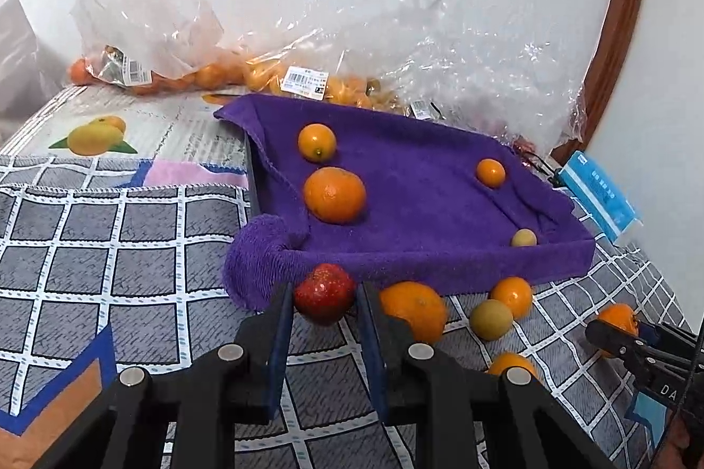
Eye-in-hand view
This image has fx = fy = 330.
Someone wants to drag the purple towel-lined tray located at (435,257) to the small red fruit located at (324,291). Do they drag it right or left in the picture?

left

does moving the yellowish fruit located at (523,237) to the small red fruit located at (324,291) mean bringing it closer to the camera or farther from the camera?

closer

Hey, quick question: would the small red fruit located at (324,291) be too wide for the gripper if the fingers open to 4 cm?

no

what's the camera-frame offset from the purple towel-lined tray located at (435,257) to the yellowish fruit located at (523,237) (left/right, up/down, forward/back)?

11.2 cm right, 0.2 cm up and 7.2 cm forward

